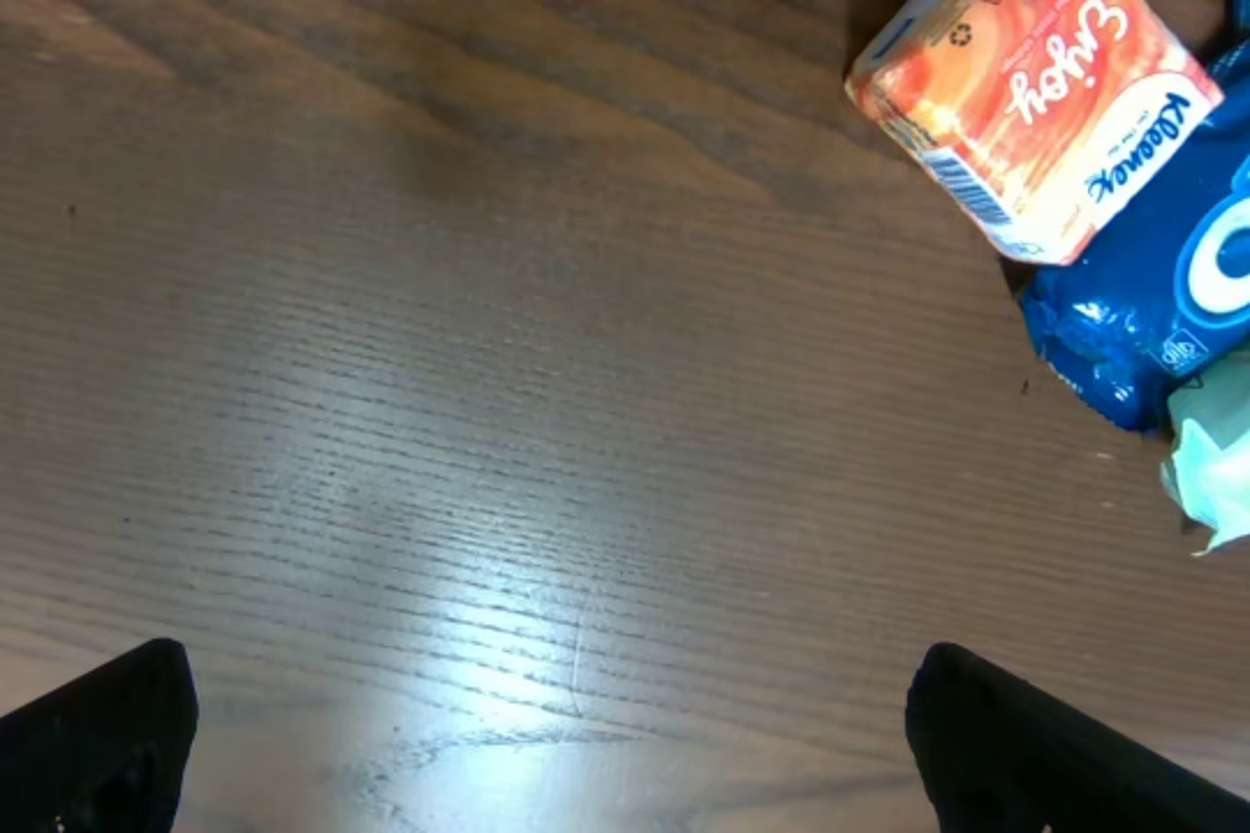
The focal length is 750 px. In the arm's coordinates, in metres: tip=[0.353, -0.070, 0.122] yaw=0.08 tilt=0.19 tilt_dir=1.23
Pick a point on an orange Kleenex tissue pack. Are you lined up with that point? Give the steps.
Orange Kleenex tissue pack: pixel (1042, 96)
Spot straight below the gripper: (508, 406)
Error right in the image ≈ 0.123 m
Error up in the image ≈ 0.085 m
Image right, in the arm's axes = (cos(yaw), sin(yaw)) = (cos(0.08), sin(0.08)) = (0.997, 0.080)
Image up, in the arm's axes = (-sin(yaw), cos(yaw)) = (-0.080, 0.997)
Move = error right × image right + error up × image up = 0.123 × (0.997, 0.080) + 0.085 × (-0.080, 0.997) = (0.116, 0.095) m
Target = tip + move = (0.353, -0.070) + (0.116, 0.095) = (0.469, 0.025) m
Length of the move = √(0.116² + 0.095²) = 0.150 m
Lined up (within 0.02 m)? 0.150 ≥ 0.02, so no
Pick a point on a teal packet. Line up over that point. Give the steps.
Teal packet: pixel (1223, 466)
Spot straight below the gripper: (508, 406)
Error right in the image ≈ 0.190 m
Error up in the image ≈ -0.006 m
Image right, in the arm's axes = (cos(yaw), sin(yaw)) = (cos(0.08), sin(0.08)) = (0.997, 0.080)
Image up, in the arm's axes = (-sin(yaw), cos(yaw)) = (-0.080, 0.997)
Move = error right × image right + error up × image up = 0.190 × (0.997, 0.080) + (-0.006) × (-0.080, 0.997) = (0.190, 0.009) m
Target = tip + move = (0.353, -0.070) + (0.190, 0.009) = (0.543, -0.061) m
Length of the move = √(0.190² + 0.009²) = 0.190 m
Lined up before moving (within 0.02 m)? 0.190 ≥ 0.02, so no
